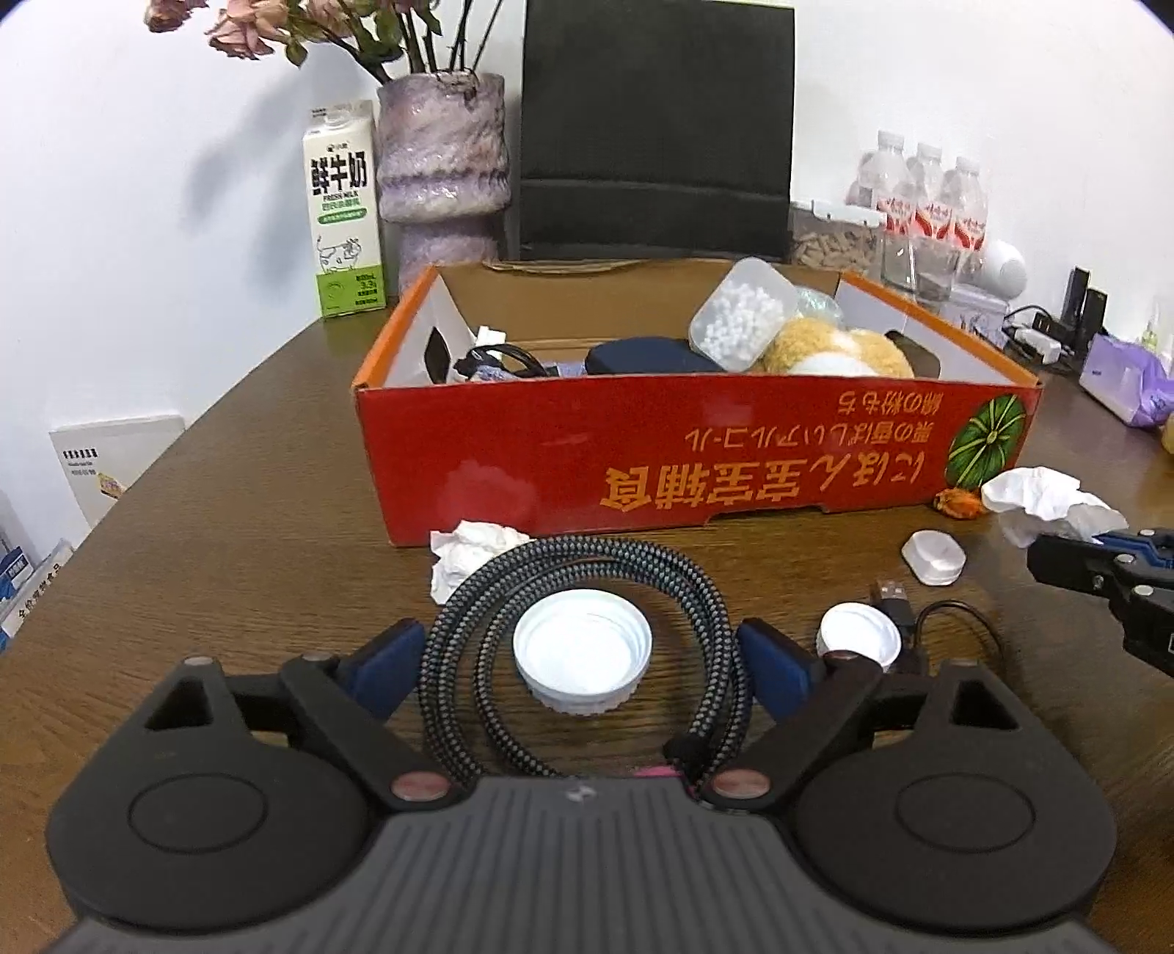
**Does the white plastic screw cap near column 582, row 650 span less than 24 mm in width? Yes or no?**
no

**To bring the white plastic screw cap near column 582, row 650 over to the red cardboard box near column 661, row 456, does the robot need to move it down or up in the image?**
up

